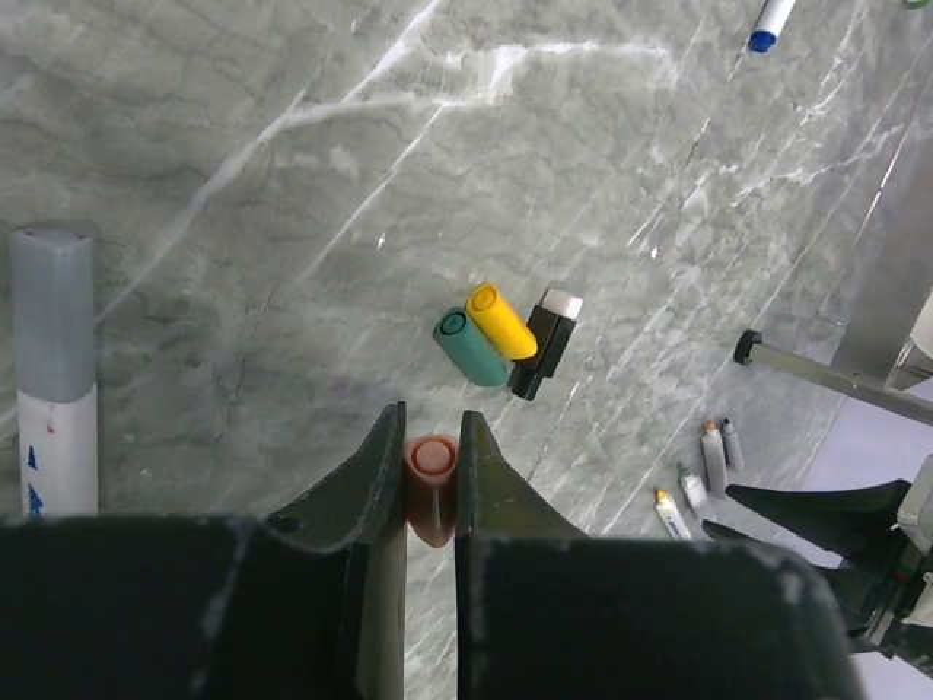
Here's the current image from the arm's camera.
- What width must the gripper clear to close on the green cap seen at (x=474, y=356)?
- 0.5 inches
